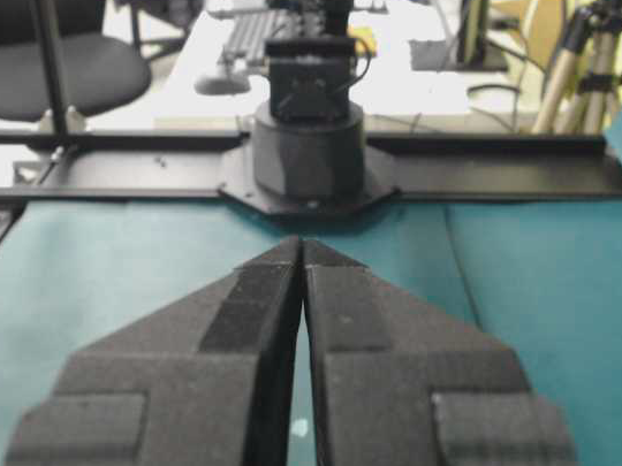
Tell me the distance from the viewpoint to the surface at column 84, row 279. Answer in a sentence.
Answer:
The surface at column 84, row 279 is at a depth of 67.3cm.
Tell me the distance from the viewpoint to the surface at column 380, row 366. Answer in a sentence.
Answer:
The surface at column 380, row 366 is at a depth of 8.7cm.
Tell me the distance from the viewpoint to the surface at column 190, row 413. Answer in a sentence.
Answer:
The surface at column 190, row 413 is at a depth of 7.9cm.
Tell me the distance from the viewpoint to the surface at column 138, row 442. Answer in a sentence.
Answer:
The surface at column 138, row 442 is at a depth of 7.8cm.
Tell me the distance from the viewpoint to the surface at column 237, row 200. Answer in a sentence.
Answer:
The surface at column 237, row 200 is at a depth of 76.7cm.
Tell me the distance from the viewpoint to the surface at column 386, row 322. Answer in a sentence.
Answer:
The surface at column 386, row 322 is at a depth of 10.1cm.
